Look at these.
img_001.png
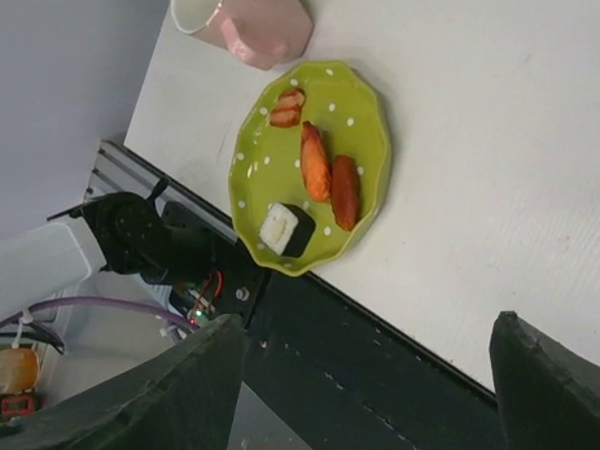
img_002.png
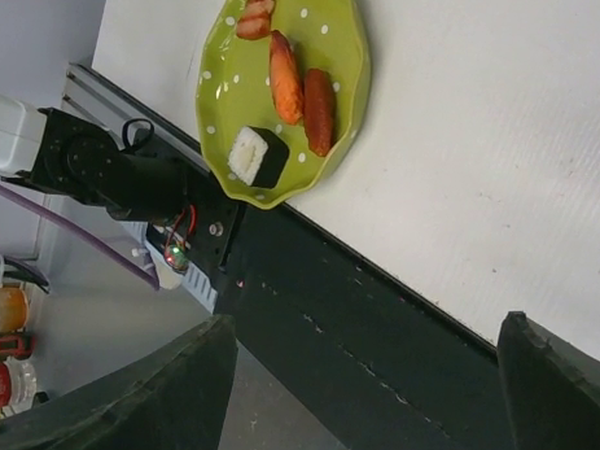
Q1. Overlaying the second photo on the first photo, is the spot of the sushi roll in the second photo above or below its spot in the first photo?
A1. above

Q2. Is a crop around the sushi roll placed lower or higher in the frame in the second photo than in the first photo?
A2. higher

